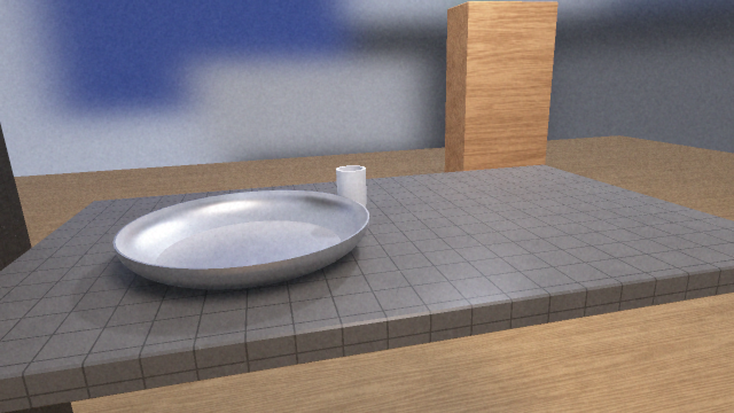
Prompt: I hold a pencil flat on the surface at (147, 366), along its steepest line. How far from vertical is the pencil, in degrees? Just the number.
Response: 0

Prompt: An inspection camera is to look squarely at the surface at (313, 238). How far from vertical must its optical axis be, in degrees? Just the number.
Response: 0

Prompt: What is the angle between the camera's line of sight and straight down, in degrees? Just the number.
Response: 74

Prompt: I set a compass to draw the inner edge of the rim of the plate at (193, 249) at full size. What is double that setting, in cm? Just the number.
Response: 27

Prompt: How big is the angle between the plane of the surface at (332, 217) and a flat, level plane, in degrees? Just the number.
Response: 35

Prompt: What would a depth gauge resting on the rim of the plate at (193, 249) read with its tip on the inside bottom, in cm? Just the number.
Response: 3

